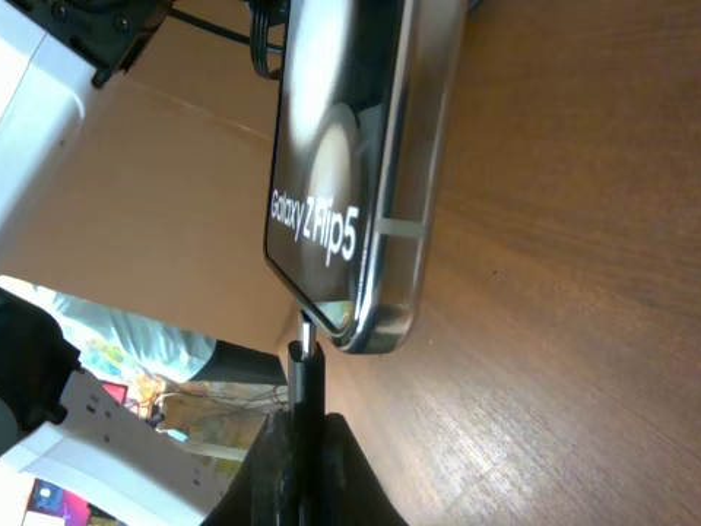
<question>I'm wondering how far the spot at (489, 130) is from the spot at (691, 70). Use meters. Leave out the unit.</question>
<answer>0.20</answer>
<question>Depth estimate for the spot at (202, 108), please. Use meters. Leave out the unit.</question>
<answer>0.79</answer>
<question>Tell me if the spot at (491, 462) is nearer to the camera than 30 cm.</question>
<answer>no</answer>
